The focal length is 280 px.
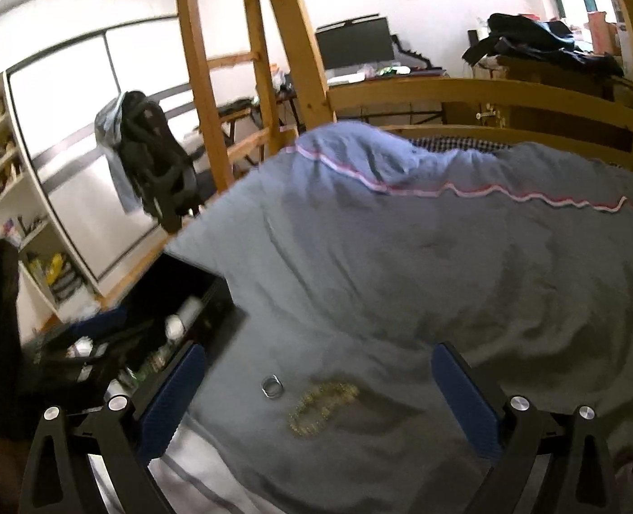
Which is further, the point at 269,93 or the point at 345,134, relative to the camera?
the point at 269,93

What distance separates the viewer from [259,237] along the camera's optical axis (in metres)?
0.44

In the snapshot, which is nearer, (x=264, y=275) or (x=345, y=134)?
(x=264, y=275)

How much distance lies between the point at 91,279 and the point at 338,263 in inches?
80.78

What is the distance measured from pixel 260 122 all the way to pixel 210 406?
175.3 centimetres

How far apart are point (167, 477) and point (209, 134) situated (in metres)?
0.70

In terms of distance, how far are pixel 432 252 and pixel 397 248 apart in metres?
0.05

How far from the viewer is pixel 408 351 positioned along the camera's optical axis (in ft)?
0.85

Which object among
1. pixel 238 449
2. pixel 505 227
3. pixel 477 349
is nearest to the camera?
pixel 238 449

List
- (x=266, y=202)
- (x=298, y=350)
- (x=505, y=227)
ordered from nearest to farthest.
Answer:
(x=298, y=350), (x=505, y=227), (x=266, y=202)

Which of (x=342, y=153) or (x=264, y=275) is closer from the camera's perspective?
(x=264, y=275)

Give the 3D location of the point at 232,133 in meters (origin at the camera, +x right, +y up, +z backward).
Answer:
(-0.706, 1.048, -2.121)

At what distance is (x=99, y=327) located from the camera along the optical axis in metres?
0.19

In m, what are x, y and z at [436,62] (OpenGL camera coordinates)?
(0.785, 1.304, -1.395)

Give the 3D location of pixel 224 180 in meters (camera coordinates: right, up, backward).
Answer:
(-0.251, 0.210, -0.711)

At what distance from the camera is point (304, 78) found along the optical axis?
72.7 cm

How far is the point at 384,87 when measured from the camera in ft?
2.18

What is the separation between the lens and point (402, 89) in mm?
646

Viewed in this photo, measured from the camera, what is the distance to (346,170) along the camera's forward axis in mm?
512

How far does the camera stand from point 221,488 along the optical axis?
174mm

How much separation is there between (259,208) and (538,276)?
426 millimetres

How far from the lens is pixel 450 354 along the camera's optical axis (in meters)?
0.09

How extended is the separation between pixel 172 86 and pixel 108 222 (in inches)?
51.67
